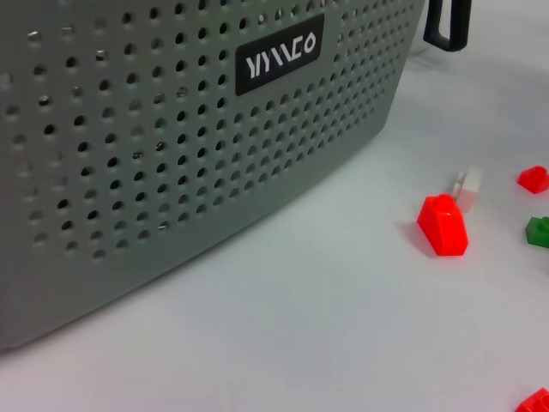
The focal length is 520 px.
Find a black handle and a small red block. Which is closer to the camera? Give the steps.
Black handle: pixel (460, 17), depth ≈ 47.6 cm
Small red block: pixel (533, 179), depth ≈ 35.9 cm
Depths: 35.9 < 47.6
Closer: small red block
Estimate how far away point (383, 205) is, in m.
0.330
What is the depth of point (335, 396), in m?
0.221
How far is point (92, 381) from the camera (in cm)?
21.4
